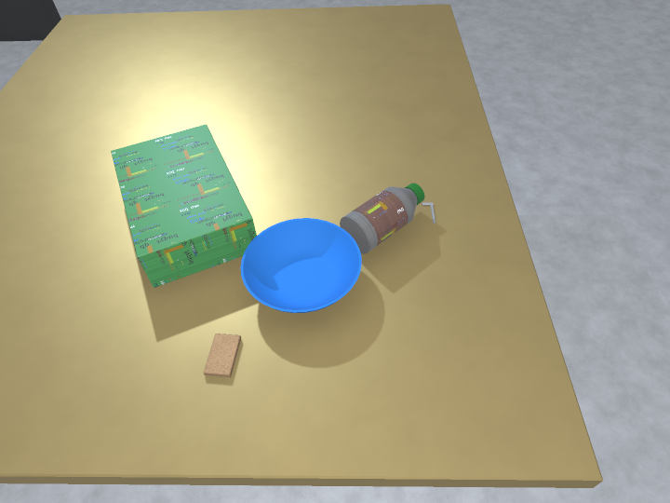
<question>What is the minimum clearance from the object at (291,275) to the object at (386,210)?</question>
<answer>around 0.8cm</answer>
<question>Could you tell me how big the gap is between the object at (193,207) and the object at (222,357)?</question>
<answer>around 10.4cm</answer>
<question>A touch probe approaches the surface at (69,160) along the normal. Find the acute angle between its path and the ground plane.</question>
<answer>around 90°</answer>
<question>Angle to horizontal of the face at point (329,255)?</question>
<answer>around 35°</answer>
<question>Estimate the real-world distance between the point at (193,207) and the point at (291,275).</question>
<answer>around 15.5cm</answer>
